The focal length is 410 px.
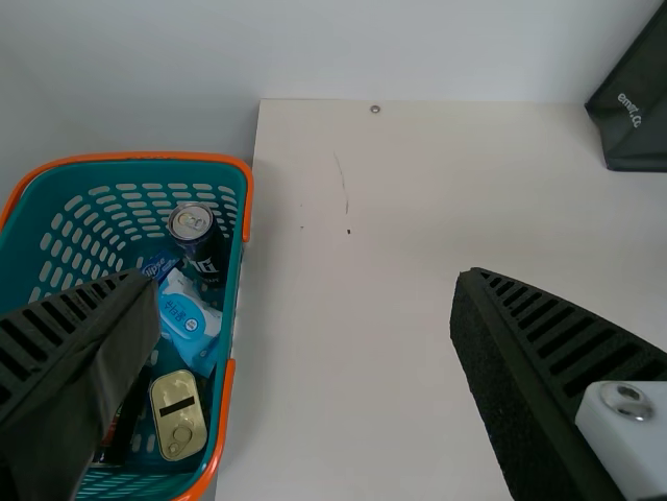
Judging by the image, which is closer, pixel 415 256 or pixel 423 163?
pixel 415 256

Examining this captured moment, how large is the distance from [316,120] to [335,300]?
269mm

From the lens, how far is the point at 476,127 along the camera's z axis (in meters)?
0.579

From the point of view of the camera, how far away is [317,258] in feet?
1.593

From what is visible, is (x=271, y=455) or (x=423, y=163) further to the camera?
(x=423, y=163)

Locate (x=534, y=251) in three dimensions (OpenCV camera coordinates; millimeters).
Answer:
(244, 8, 492)

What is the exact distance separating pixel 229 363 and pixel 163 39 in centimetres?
41.8

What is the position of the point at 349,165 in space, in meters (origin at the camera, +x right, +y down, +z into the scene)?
(0.021, -0.105, 0.547)

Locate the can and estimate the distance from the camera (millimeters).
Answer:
[198, 241], 487 millimeters

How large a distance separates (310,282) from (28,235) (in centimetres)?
32.1

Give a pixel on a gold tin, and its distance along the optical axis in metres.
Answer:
(178, 414), 0.489 metres

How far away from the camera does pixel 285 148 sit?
1.835 ft

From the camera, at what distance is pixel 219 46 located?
0.525 meters

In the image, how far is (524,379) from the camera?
0.251ft

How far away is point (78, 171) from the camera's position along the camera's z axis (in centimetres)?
49.4

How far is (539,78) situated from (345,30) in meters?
0.283

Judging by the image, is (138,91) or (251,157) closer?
(138,91)

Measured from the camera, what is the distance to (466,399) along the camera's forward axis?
0.415 metres

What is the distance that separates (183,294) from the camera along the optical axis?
21.61 inches
